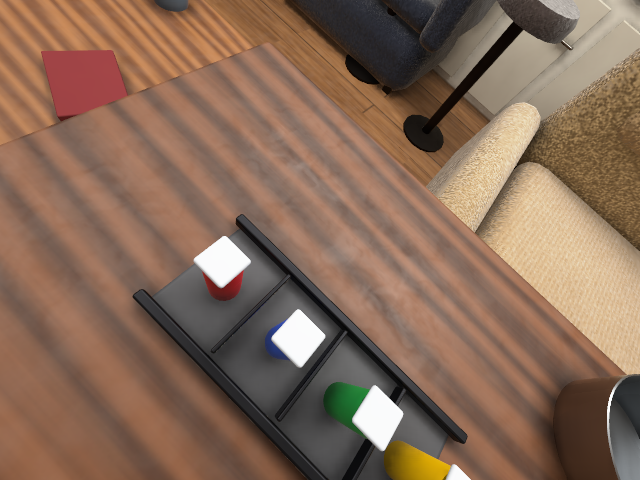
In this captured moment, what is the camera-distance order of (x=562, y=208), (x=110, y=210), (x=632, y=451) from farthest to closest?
(x=562, y=208)
(x=632, y=451)
(x=110, y=210)

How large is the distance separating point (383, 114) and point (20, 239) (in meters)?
1.824

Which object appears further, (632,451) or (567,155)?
(567,155)

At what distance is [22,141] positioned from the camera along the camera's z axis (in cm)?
30.5

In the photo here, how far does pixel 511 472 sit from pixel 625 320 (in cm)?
74.9

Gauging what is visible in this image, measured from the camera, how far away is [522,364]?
392 millimetres

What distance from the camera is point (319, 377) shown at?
30.4 centimetres

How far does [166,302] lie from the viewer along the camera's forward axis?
11.28 inches

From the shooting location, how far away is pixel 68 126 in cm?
32.6

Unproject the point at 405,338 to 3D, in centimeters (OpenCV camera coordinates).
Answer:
(11.1, 12.7, 35.3)

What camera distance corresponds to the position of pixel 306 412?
0.287 metres

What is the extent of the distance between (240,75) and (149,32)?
71.4 centimetres

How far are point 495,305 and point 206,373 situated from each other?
1.339 ft

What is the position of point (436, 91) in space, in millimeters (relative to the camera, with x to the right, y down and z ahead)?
(863, -1100, 2023)

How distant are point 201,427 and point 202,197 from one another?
9.78 inches

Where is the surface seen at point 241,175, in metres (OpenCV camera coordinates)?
(-0.107, -0.088, 0.370)

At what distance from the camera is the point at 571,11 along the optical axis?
42.46 inches

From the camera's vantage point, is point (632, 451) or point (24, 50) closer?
point (632, 451)

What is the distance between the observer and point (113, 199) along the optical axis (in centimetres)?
31.1

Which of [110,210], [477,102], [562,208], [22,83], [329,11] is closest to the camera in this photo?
[110,210]

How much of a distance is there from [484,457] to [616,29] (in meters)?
2.187

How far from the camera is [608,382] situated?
0.349 metres
